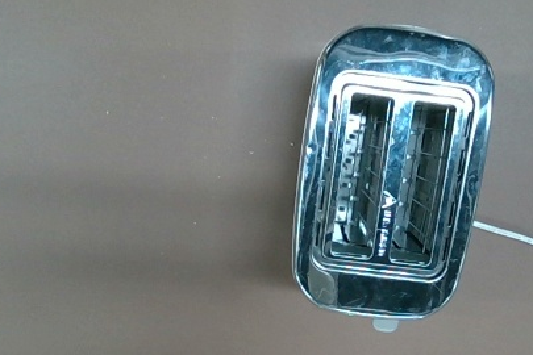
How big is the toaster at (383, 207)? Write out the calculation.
True span ≈ 24.3 cm
Opposite edges: (366, 314), (413, 29)
Span in the image = sqrt((413 - 366)^2 + (314 - 29)^2) = 289 px
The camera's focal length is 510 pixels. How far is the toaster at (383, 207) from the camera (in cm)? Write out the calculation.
Depth = focal length * true span / span in the image = 510 * 24.3 / 289 = 42.9 cm
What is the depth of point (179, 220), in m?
0.617
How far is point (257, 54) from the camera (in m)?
0.579
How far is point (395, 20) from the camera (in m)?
0.573
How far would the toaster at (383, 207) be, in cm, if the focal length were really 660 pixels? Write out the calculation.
Depth = focal length * true span / span in the image = 660 * 24.3 / 289 = 55.5 cm
